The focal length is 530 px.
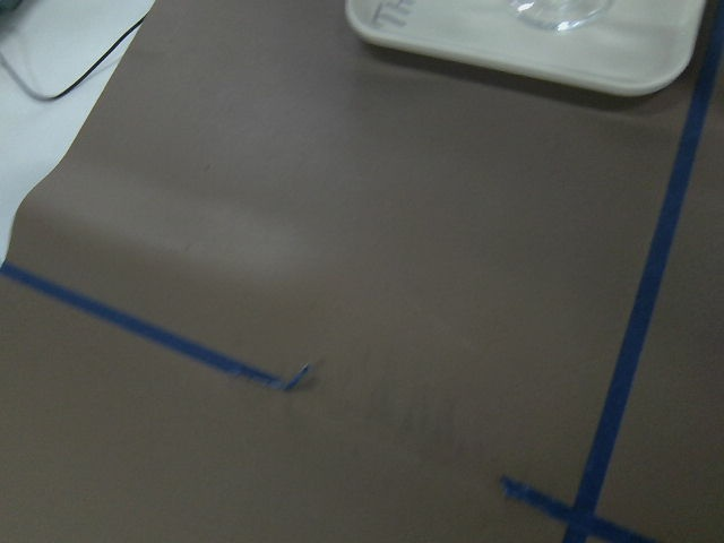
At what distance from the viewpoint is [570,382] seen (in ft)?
0.901

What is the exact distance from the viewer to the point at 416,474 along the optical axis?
0.273 meters

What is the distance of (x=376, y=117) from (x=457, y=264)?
0.378 feet

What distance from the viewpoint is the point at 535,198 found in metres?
0.308

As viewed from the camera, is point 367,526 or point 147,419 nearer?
point 367,526

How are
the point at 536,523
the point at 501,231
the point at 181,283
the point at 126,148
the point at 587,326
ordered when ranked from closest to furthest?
the point at 536,523, the point at 587,326, the point at 501,231, the point at 181,283, the point at 126,148

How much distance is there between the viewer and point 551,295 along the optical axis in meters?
0.290

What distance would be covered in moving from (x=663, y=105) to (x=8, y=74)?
1.964ft

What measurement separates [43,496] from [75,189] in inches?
7.94

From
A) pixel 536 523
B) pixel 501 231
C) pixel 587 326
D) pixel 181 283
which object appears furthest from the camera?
pixel 181 283

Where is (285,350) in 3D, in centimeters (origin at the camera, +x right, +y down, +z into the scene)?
(-4.5, 4.4, 30.6)

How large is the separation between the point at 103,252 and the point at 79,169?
7.3 cm

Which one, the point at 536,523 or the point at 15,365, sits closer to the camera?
the point at 536,523

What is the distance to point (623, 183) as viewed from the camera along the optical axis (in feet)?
0.987

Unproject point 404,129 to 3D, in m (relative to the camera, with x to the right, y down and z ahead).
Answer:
(0.027, -0.094, 0.339)

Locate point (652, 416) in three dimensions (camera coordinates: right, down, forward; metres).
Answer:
(0.145, 0.071, 0.262)

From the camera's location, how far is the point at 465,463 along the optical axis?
27.0 cm

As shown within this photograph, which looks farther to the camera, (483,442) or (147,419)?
(147,419)

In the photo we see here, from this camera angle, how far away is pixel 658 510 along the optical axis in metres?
0.250

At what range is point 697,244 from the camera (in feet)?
0.928

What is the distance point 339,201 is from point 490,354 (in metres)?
0.131

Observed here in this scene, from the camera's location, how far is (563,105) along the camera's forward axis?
0.323 metres

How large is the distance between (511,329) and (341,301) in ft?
0.323
